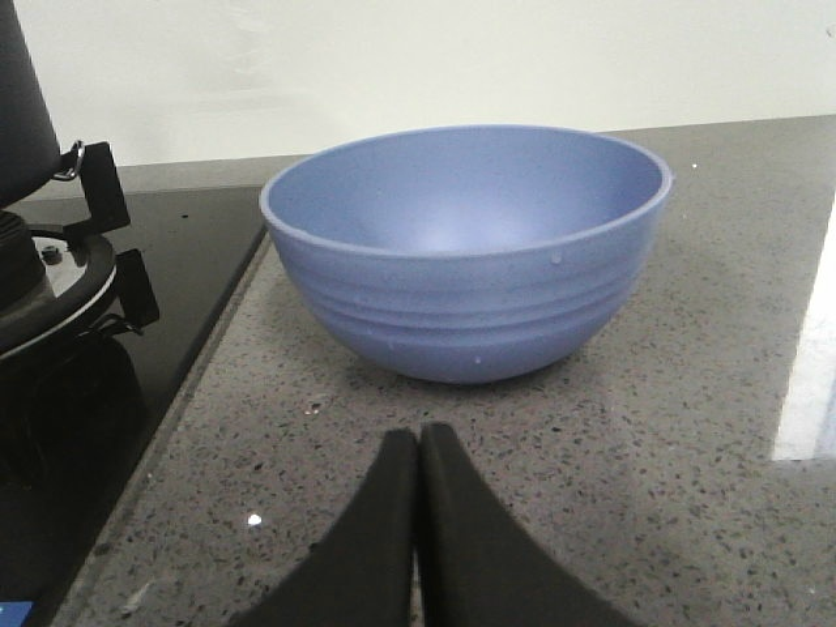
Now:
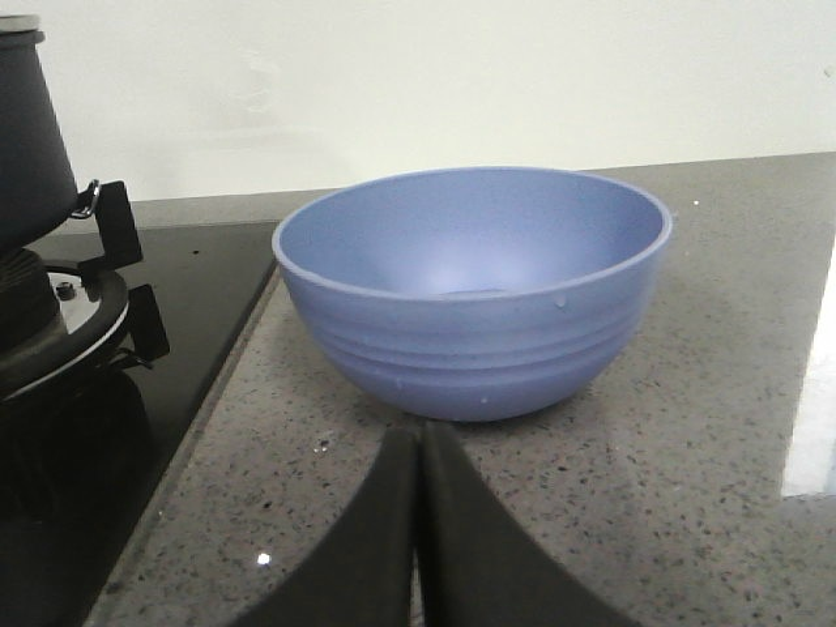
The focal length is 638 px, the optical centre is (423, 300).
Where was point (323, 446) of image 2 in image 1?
[315, 408]
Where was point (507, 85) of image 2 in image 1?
[503, 45]
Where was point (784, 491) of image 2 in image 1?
[780, 451]
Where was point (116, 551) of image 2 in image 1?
[105, 514]
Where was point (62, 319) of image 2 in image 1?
[48, 283]
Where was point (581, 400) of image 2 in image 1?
[576, 361]
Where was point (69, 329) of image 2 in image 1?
[56, 293]
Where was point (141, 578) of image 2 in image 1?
[130, 539]
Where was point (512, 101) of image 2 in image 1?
[508, 61]
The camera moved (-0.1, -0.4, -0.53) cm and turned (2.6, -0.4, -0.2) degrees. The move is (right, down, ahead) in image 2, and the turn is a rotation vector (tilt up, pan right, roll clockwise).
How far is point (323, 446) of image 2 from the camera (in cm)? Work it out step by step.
Same point in image 1: (315, 408)
Lens distortion: small
With the camera's turn undone = (315, 408) rotated by (-2.6, 0.4, 0.2) degrees = (318, 438)
Parallax in y = 438 - 446 = -8 px, too small to triangulate
Estimated depth ≈ 24.6 cm
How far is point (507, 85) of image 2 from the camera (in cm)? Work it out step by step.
Same point in image 1: (503, 45)
Lens distortion: small
With the camera's turn undone = (503, 45) rotated by (-2.6, 0.4, 0.2) degrees = (507, 78)
Parallax in y = 78 - 85 = -7 px, too small to triangulate
Estimated depth ≈ 55.7 cm
